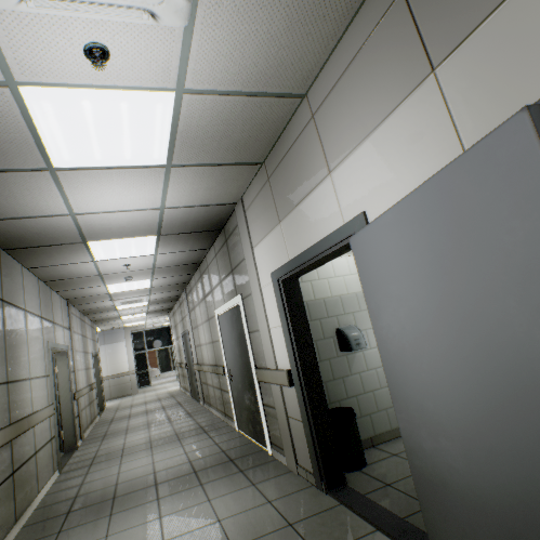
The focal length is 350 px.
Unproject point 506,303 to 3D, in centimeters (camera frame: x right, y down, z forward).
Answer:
(82, 12, 126)

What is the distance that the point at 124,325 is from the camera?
15.9 meters

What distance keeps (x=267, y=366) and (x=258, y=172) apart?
2314mm

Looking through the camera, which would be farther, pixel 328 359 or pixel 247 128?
pixel 328 359

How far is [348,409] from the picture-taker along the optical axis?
12.8 ft

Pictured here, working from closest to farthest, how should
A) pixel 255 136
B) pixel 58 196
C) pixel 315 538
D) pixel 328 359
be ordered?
1. pixel 315 538
2. pixel 255 136
3. pixel 58 196
4. pixel 328 359

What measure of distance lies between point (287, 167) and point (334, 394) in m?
2.75

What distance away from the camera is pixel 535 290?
115 centimetres

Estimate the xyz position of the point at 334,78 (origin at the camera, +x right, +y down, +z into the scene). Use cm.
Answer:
(44, -131, 240)

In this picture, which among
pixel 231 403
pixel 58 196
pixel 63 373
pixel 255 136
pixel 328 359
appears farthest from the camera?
pixel 63 373

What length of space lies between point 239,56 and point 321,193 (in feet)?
3.62

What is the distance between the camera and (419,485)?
2014mm

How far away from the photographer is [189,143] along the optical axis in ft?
9.81

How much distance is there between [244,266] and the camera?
4.74 meters

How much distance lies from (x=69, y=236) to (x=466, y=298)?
178 inches

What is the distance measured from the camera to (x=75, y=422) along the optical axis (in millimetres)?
7183

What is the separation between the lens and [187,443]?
19.6 ft

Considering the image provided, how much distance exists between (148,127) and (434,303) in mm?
2354

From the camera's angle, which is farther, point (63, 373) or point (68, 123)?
point (63, 373)

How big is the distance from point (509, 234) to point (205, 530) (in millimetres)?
3305

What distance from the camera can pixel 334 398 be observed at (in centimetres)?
426

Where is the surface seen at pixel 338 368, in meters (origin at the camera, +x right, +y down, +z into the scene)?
(0.83, 1.22, 4.37)

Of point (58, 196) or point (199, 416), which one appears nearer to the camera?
point (58, 196)
